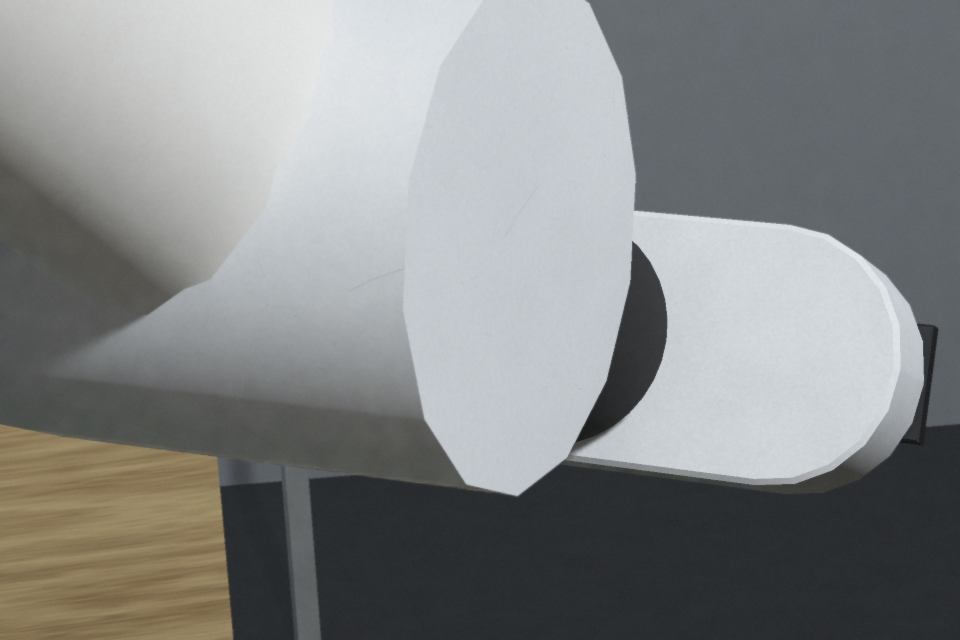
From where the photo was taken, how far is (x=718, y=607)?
3484 mm

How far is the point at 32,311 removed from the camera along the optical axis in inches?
13.25

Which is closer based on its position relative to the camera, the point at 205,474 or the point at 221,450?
the point at 221,450

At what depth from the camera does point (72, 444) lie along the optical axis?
894mm

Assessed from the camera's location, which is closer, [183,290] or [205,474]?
[183,290]

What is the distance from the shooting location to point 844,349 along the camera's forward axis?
448mm

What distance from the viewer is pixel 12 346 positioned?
13.46 inches

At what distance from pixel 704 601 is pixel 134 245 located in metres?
3.241

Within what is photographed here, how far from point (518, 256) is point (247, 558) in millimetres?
3464

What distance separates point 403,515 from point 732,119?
2.741 ft

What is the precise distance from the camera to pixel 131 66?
0.294 metres

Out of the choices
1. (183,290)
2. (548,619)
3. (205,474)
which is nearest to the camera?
(183,290)

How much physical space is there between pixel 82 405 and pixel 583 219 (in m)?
0.076

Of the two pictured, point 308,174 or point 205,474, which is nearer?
point 308,174

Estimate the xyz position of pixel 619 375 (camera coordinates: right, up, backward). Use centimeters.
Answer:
(2.5, -1.0, -44.0)

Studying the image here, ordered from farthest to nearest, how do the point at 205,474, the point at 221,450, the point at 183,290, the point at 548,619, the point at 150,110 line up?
the point at 548,619 → the point at 205,474 → the point at 221,450 → the point at 183,290 → the point at 150,110

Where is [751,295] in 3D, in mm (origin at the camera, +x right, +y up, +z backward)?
(50, 5, -456)

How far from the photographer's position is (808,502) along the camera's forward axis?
12.671ft

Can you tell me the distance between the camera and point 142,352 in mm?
331

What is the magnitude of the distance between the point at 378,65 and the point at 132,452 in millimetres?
602

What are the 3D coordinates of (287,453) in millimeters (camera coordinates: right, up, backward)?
(-26, -18, -337)

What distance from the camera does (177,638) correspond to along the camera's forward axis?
3.029 ft

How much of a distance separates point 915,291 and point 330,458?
384.7 centimetres
